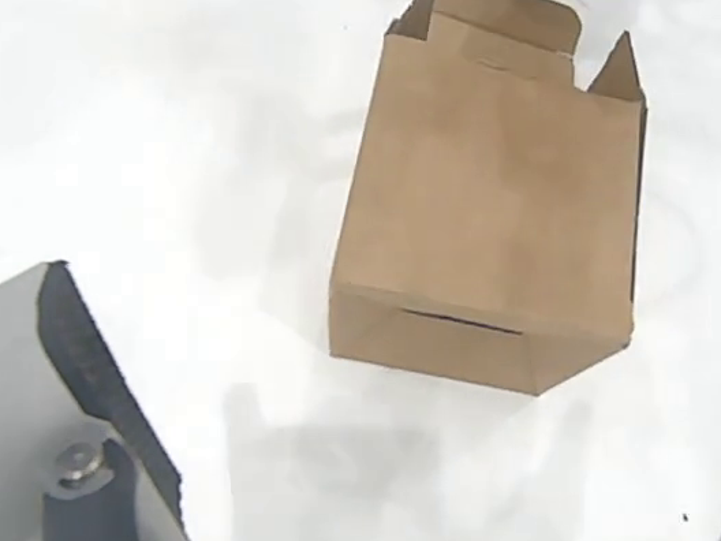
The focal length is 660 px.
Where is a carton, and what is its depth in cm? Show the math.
Pixel: (493, 209)
Edge pixels: (358, 155), (639, 211)
Size in the image = √((639 - 358)² + (211 - 155)²) = 287 px
True size ≈ 8.0 cm
Distance from the camera = focal length × true size / size in the image = 660 × 8.0 / 287 = 18.4 cm
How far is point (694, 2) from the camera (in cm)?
33.3
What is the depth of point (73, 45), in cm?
25.3
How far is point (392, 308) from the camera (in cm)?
17.6
